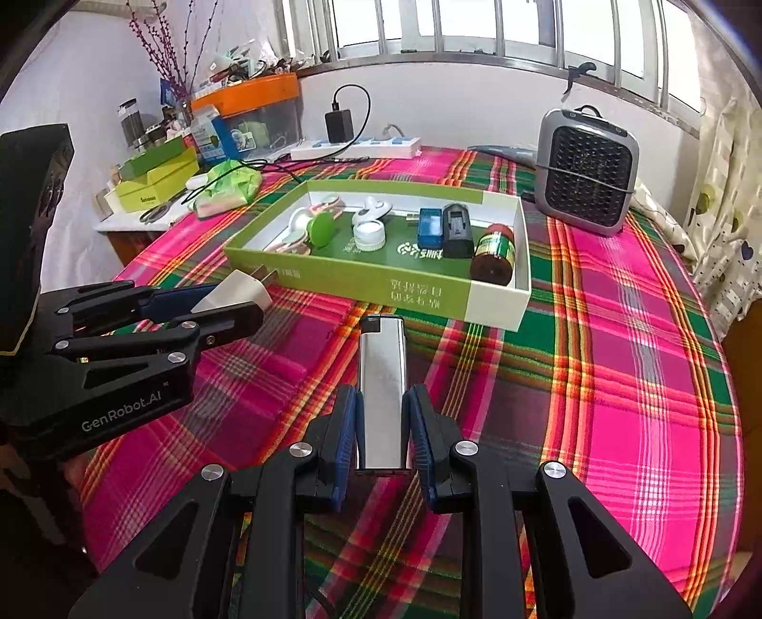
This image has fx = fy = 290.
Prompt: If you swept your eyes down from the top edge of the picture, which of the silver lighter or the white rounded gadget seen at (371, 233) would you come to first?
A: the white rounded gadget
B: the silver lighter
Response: A: the white rounded gadget

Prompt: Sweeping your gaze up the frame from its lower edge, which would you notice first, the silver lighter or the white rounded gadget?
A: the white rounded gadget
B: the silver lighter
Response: B: the silver lighter

